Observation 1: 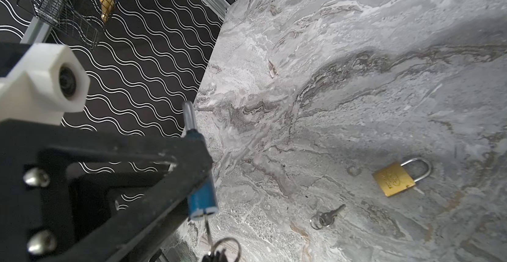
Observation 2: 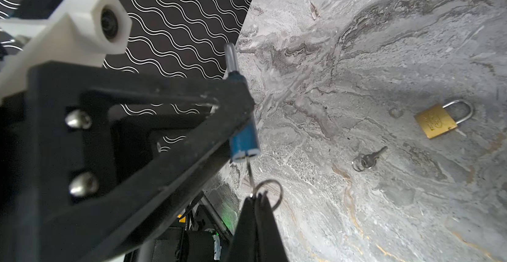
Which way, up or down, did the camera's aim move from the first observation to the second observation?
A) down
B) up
A
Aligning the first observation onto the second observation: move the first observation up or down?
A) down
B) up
B
